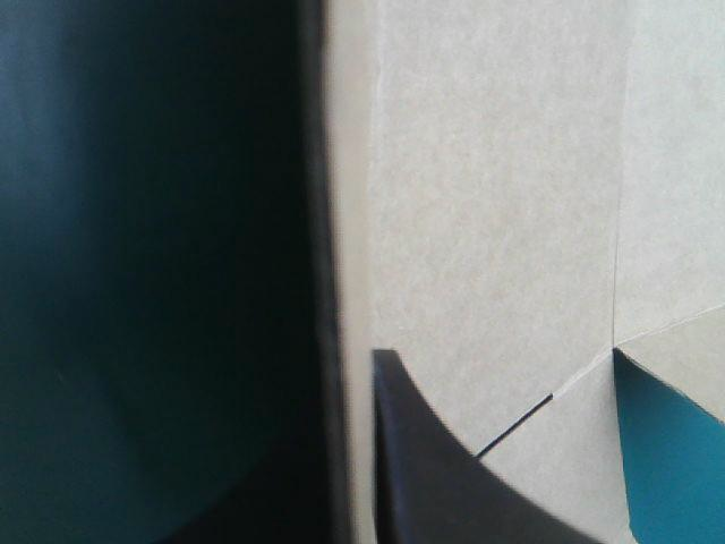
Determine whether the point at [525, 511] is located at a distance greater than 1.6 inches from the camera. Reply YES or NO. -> YES
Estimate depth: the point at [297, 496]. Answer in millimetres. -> 68 millimetres
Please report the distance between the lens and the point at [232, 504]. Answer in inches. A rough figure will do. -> 3 inches
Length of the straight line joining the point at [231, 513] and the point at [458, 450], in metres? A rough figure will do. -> 0.03 metres
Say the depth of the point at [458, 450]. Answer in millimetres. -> 79 millimetres
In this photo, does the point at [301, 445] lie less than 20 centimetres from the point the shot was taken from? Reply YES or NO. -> YES
